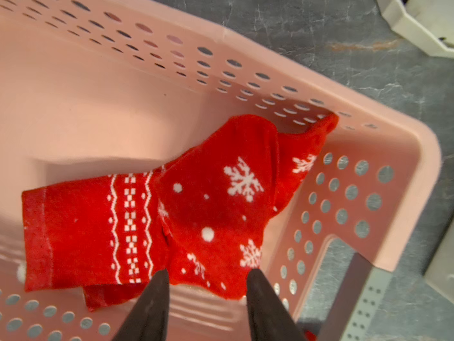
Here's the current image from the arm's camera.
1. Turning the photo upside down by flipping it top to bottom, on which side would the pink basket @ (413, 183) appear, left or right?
right
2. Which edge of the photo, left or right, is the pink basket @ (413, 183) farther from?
left
